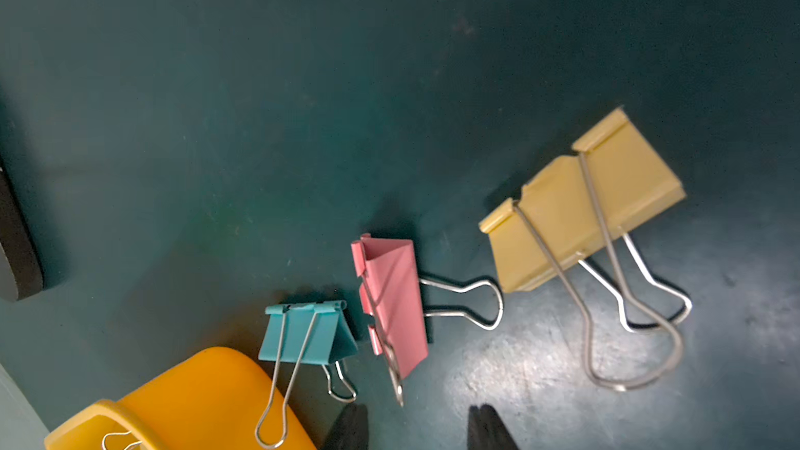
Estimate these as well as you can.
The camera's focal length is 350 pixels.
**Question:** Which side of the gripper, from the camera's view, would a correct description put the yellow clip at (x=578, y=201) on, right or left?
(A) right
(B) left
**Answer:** (A)

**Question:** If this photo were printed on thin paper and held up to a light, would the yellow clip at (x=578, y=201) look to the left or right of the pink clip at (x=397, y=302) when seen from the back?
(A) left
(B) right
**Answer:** (A)

